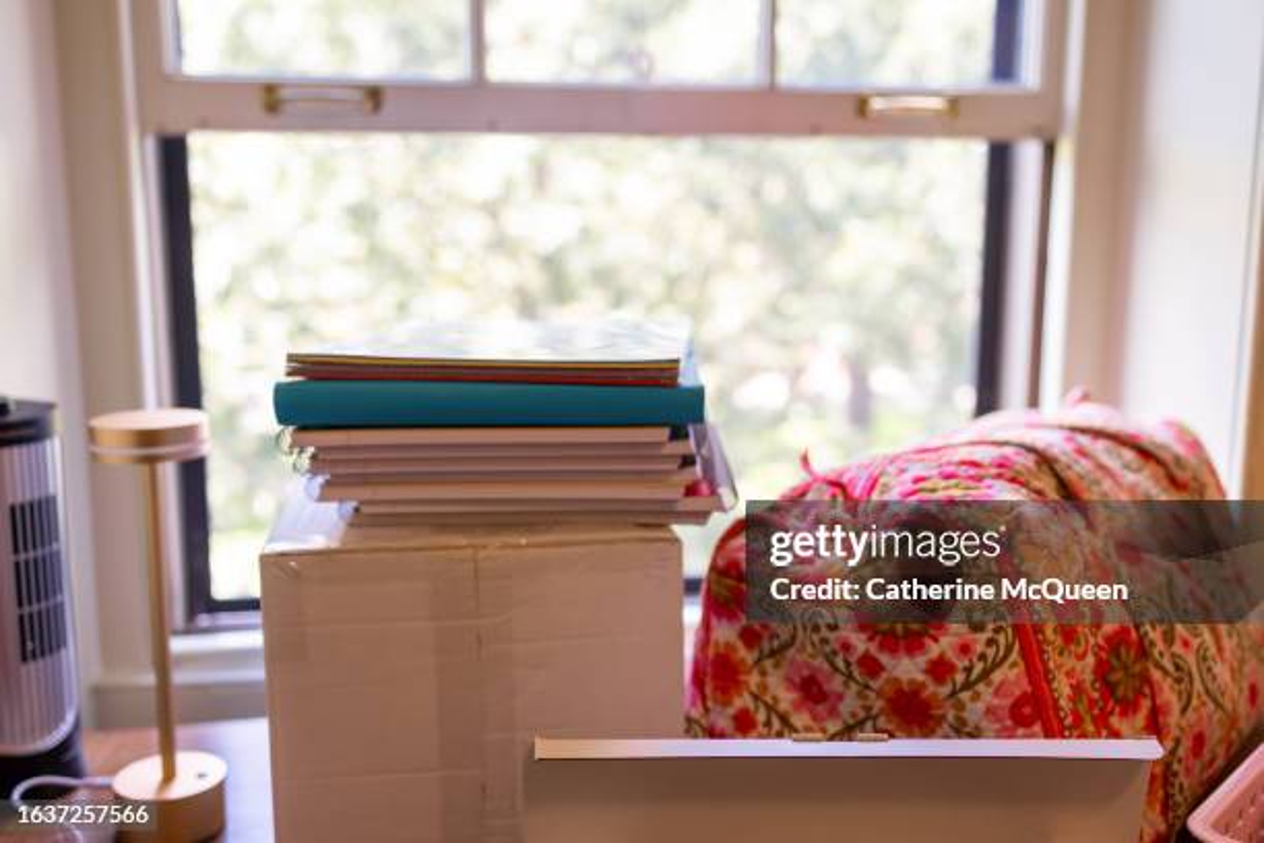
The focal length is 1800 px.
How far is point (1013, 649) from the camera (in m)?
1.251
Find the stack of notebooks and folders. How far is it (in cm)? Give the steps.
Position in the image: (507, 424)
Opposite edges: (279, 420), (713, 432)
Size in the image = √((713 - 279)² + (432 - 420)²) = 434 px
Actual size ≈ 28.3 cm
Distance = focal length · actual size / size in the image = 1800 · 28.3 / 434 = 117.4 cm
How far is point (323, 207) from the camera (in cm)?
175.2
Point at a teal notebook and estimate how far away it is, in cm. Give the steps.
Position in the image: (484, 403)
Opposite edges: (273, 403), (703, 403)
Size in the image = 703 - 273 = 430 px
Actual size ≈ 27.8 cm
Distance = focal length · actual size / size in the image = 1800 · 27.8 / 430 = 116.4 cm
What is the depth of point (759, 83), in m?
1.708
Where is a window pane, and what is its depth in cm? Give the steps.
Position in the image: (575, 240)
Opposite edges: (197, 277), (977, 277)
Size in the image = 977 - 197 = 780 px
Actual size ≈ 79.0 cm
Distance = focal length · actual size / size in the image = 1800 · 79.0 / 780 = 182.3 cm
